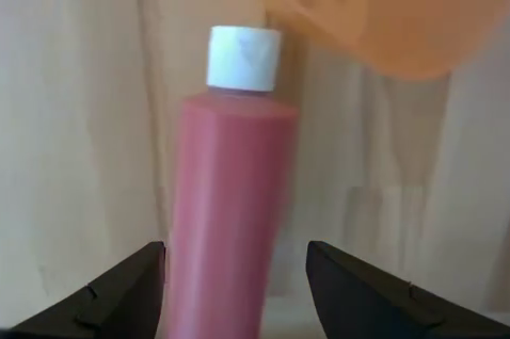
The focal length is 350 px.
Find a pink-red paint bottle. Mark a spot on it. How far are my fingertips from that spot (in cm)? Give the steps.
Where the fingertips would meet: pixel (238, 254), depth ~ 11.0 cm
Pink-red paint bottle: pixel (230, 191), depth ~ 13.8 cm
Ahead = object depth - fingertip depth = 13.8 - 11.0 = 2.8 cm
Right of the fingertips ~ 0.0 cm
Down from the fingertips ~ -2.0 cm
Distance = sqrt(ahead**2 + right**2 + down**2) = sqrt(2.8**2 + 0.0**2 + (-2.0)**2) = 3.4 cm
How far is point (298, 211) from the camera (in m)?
0.184
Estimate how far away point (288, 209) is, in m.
0.184
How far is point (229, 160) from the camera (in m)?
0.134
